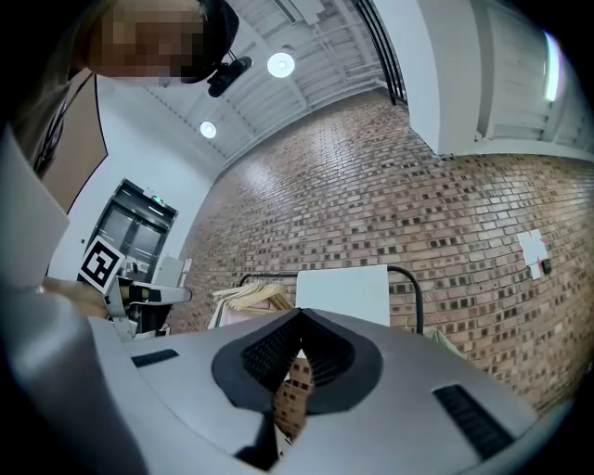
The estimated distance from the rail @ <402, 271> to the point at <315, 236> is 75.1 centimetres.
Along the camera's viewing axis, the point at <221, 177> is 427.3 centimetres out.
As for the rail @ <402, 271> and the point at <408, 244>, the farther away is the point at <408, 244>.
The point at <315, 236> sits 115.0 centimetres from the camera.
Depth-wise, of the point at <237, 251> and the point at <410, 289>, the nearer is the point at <410, 289>.
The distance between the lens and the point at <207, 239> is 243.1 centimetres.
